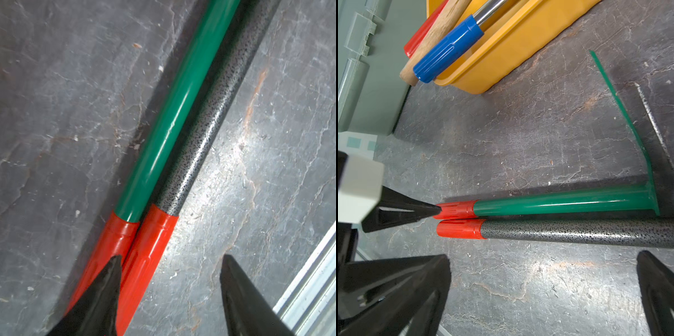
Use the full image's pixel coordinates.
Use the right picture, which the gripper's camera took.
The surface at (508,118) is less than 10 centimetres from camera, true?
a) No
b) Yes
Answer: a
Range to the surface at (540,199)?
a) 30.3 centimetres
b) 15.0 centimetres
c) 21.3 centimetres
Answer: c
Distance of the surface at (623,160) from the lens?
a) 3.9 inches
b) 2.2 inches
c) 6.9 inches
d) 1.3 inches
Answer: c
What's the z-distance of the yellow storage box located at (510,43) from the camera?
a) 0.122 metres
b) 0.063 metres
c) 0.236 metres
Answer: c
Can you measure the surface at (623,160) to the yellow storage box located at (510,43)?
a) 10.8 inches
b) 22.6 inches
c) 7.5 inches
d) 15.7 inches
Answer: c
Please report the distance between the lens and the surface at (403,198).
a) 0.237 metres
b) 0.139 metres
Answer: a
